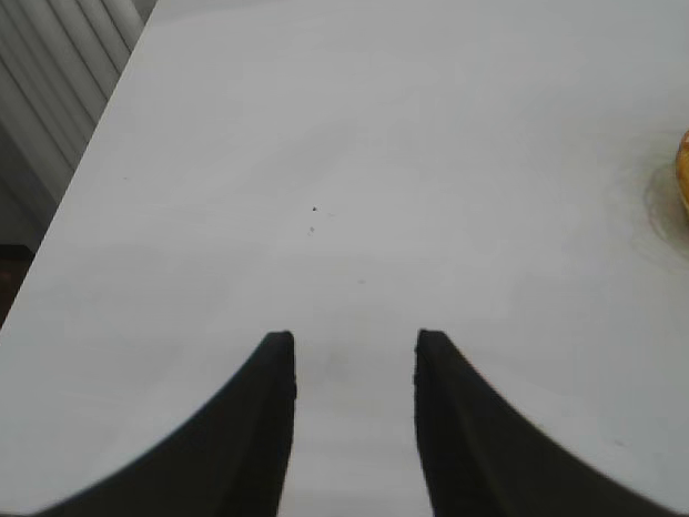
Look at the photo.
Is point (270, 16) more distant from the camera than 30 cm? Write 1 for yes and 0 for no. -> 1
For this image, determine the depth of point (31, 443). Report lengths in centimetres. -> 36.9 cm
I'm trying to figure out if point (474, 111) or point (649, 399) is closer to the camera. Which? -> Point (649, 399)
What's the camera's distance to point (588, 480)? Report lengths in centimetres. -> 7.1 cm
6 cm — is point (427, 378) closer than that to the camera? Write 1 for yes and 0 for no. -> 0
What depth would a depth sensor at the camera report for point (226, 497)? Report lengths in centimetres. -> 6.6 cm
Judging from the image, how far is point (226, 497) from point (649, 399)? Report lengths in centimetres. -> 35.8 cm
